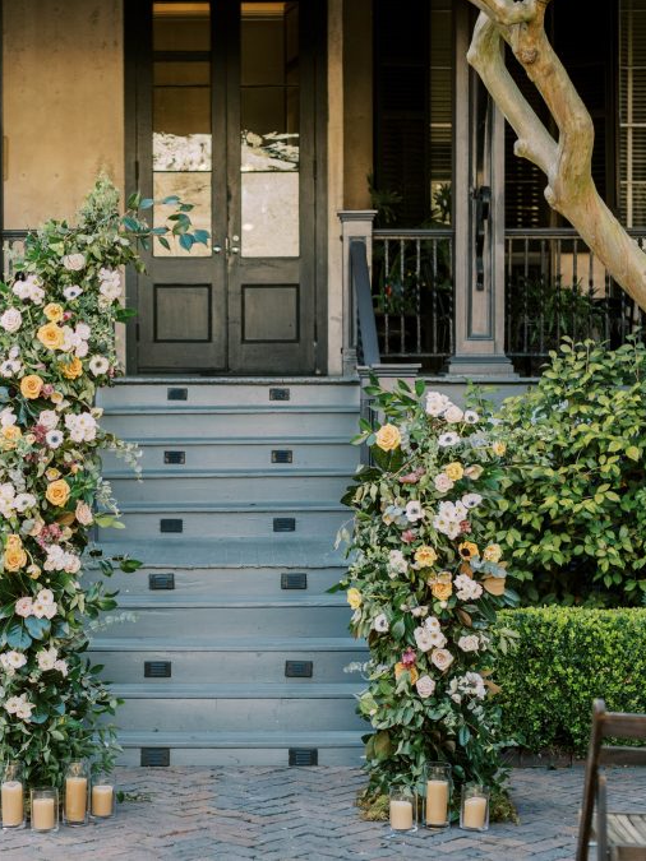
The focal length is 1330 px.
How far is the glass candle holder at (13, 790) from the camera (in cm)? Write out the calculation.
Edges: (10, 761), (12, 828)
Actual size ≈ 29.6 cm
Apparent size = √((12 − 10)² + (828 − 761)²) = 67 px
Depth = focal length × actual size ÷ apparent size = 1330 × 29.6 ÷ 67 = 587.6 cm
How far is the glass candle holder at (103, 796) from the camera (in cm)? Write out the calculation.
Edges: (102, 779), (101, 818)
Actual size ≈ 18.2 cm
Apparent size = √((102 − 101)² + (818 − 779)²) = 39 px
Depth = focal length × actual size ÷ apparent size = 1330 × 18.2 ÷ 39 = 620.7 cm
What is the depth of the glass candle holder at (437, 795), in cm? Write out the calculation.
Edges: (438, 762), (436, 828)
Actual size ≈ 29.5 cm
Apparent size = √((438 − 436)² + (828 − 762)²) = 66 px
Depth = focal length × actual size ÷ apparent size = 1330 × 29.5 ÷ 66 = 594.5 cm
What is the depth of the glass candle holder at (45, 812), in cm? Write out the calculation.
Edges: (44, 787), (44, 832)
Actual size ≈ 19.7 cm
Apparent size = 832 − 787 = 45 px
Depth = focal length × actual size ÷ apparent size = 1330 × 19.7 ÷ 45 = 582.2 cm
